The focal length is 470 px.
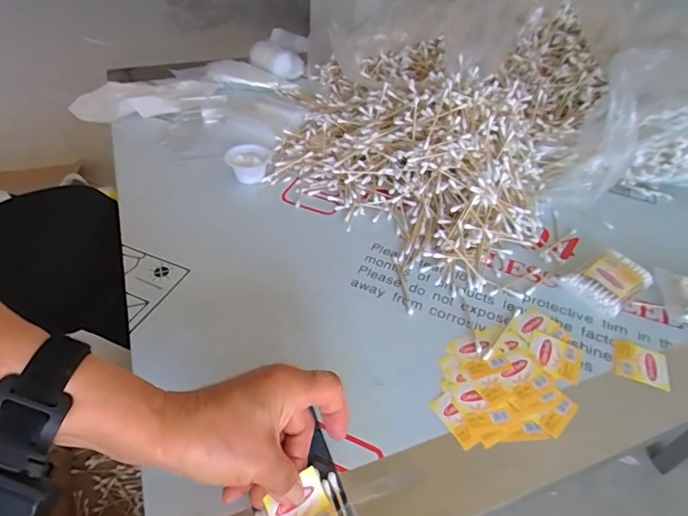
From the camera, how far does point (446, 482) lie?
0.32m

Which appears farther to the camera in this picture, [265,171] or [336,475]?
[265,171]

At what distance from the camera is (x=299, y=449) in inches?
12.35

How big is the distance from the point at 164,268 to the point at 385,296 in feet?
0.71

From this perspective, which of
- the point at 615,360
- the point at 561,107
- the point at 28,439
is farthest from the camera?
the point at 561,107

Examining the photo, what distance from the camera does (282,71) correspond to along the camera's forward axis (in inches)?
28.76

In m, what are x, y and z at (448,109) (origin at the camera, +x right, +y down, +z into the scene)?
(0.114, -0.163, 0.511)

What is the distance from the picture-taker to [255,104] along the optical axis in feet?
2.17

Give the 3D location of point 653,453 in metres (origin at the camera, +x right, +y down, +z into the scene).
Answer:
(0.532, 0.335, 0.802)

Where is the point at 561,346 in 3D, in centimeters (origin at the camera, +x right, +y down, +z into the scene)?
(19.1, 7.8, 40.9)

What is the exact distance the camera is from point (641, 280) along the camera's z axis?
447 mm

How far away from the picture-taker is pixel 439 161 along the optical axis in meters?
0.50

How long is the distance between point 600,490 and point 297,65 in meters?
0.86

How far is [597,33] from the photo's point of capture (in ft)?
1.94

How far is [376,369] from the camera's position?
38.4cm

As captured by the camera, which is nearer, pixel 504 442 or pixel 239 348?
pixel 504 442

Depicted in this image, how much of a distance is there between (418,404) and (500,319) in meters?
0.12

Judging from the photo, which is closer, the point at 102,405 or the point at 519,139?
the point at 102,405

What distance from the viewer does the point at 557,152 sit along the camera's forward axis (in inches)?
22.40

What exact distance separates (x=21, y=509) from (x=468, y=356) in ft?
1.04

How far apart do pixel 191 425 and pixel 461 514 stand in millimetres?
190

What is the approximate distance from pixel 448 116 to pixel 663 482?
2.457 feet

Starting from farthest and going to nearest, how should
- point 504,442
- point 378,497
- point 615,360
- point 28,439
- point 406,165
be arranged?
point 406,165 → point 615,360 → point 504,442 → point 378,497 → point 28,439
